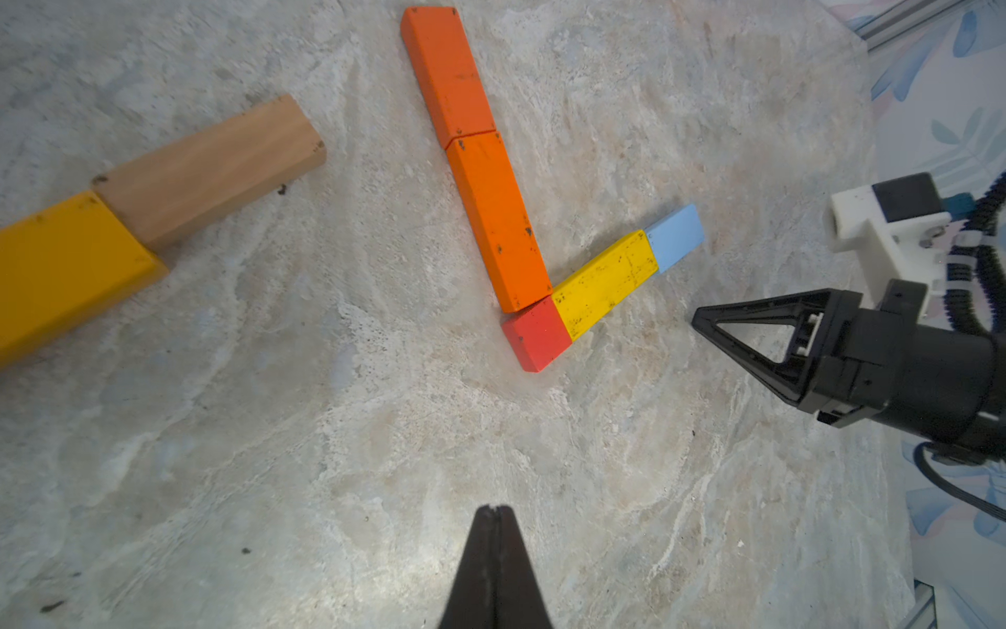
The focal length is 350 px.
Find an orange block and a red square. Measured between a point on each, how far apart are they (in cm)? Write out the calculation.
Orange block: at (435, 38), depth ≈ 17.5 cm
Red square: at (536, 333), depth ≈ 19.5 cm
Gap in the image plane ≈ 14.8 cm
Depth gap = 19.5 - 17.5 = 2.0 cm
Distance = √(gap in the image plane² + depth gap²) = √(14.8² + 2.0²) = 14.9 cm
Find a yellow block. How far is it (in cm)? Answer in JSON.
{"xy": [96, 254], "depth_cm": 11.7}
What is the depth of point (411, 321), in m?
0.18
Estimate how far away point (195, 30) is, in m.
0.14
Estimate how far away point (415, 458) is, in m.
0.18
